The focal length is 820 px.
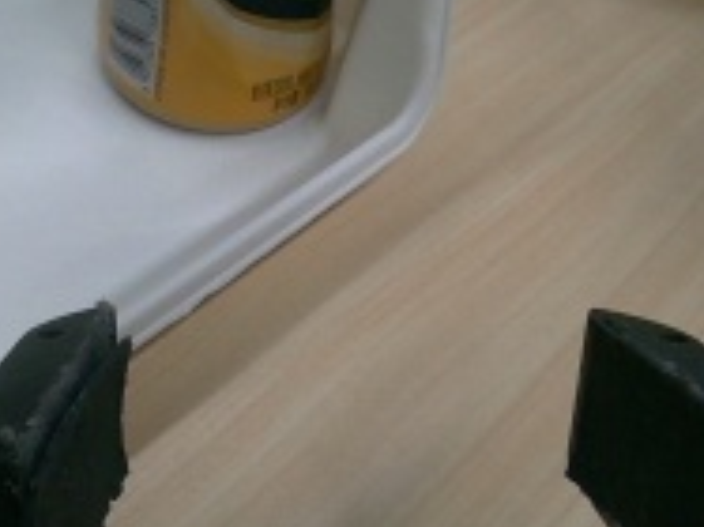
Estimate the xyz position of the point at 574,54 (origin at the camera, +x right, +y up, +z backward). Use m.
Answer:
(0.065, 0.062, -0.255)

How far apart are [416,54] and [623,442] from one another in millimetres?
110

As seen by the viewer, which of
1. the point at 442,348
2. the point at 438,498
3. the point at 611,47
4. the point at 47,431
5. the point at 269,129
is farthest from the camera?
the point at 611,47

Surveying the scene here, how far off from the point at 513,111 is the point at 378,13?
69mm

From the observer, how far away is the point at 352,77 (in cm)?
19.8

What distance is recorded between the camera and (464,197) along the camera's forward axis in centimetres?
21.5

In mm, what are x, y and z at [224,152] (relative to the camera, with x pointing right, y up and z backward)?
(-33, 28, -209)

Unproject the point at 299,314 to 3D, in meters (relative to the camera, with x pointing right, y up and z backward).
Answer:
(-0.012, -0.012, -0.186)

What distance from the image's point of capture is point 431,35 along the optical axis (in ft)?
0.58

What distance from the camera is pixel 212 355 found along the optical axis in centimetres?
17.7

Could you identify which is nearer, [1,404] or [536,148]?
[1,404]

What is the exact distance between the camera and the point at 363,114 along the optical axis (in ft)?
0.65

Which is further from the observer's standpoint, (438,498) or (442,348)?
(442,348)

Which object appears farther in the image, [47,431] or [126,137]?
[126,137]

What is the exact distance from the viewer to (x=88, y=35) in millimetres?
225

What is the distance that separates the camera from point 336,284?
0.19m

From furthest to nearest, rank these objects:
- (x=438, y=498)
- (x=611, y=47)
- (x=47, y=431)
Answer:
1. (x=611, y=47)
2. (x=438, y=498)
3. (x=47, y=431)

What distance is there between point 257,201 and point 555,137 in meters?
0.09

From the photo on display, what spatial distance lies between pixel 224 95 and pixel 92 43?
4.9 centimetres

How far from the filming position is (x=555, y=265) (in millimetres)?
207

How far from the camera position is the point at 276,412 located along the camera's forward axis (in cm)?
17.2

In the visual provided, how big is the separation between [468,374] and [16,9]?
159 millimetres

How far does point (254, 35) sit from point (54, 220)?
0.06 m
